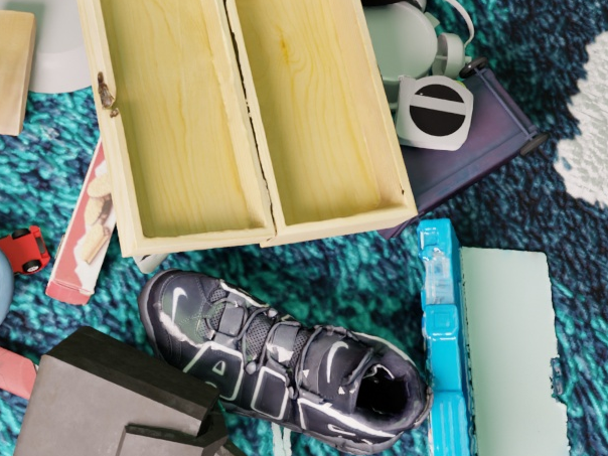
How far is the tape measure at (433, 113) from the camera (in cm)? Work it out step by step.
Edge pixels: (396, 112), (473, 112)
Physical size ≈ 6.6 cm
Size in pixels = 473 - 396 = 77 px
Focal length ≈ 920 px
Depth = focal length · physical size / size in pixels = 920 · 6.6 / 77 = 78.9 cm
